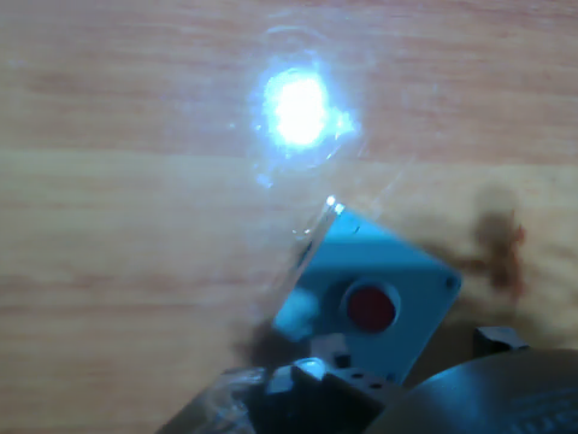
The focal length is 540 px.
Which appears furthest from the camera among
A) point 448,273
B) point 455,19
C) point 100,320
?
point 100,320

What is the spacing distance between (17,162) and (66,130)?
0.123 feet

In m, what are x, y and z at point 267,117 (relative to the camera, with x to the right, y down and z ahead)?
(-0.013, -0.064, 0.352)

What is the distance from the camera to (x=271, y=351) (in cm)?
36.7

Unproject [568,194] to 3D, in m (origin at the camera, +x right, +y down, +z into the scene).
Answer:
(0.185, -0.015, 0.353)

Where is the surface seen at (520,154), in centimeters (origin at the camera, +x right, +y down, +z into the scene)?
(15.2, -4.1, 35.1)

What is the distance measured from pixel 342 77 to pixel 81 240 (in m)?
0.20

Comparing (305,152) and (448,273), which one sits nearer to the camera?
(448,273)

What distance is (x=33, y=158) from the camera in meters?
0.36

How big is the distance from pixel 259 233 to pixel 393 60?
0.461ft

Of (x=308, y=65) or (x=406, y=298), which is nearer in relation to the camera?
(x=406, y=298)

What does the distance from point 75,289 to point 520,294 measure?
0.968 feet

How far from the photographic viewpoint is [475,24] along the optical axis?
34.4 centimetres

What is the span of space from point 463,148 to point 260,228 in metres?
0.14

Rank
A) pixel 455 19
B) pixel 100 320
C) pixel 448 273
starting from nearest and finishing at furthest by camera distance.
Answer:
pixel 448 273 < pixel 455 19 < pixel 100 320

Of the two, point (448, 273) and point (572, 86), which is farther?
point (572, 86)

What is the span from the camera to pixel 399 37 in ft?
1.13

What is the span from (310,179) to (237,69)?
0.08 metres

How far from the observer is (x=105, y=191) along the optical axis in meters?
0.36

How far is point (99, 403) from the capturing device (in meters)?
0.37

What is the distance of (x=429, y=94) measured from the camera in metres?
0.35

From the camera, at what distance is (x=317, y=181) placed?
1.166ft

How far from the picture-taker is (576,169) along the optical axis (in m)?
0.35
